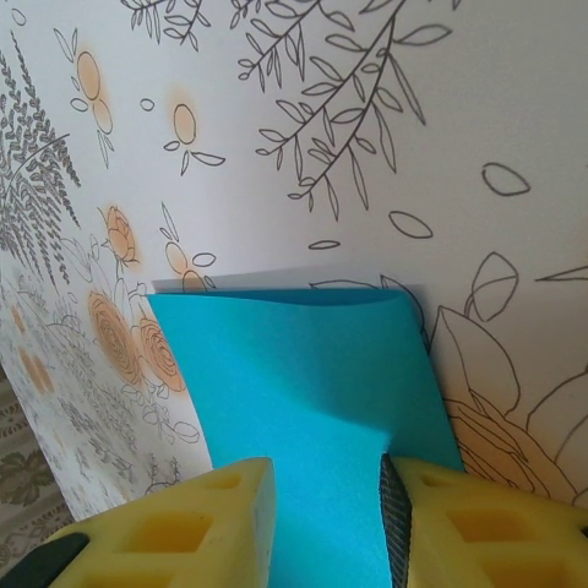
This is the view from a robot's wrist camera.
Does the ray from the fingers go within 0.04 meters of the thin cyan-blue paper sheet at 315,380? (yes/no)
Yes.
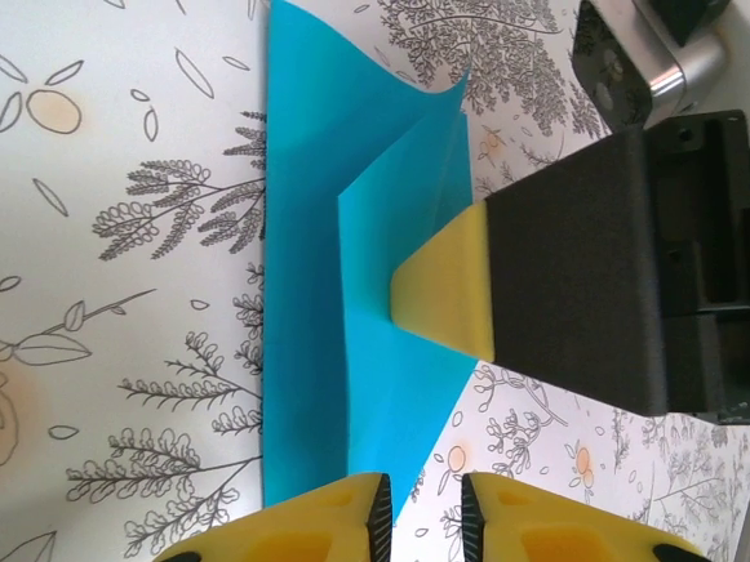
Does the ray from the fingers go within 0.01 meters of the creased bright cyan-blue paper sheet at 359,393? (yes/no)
No.
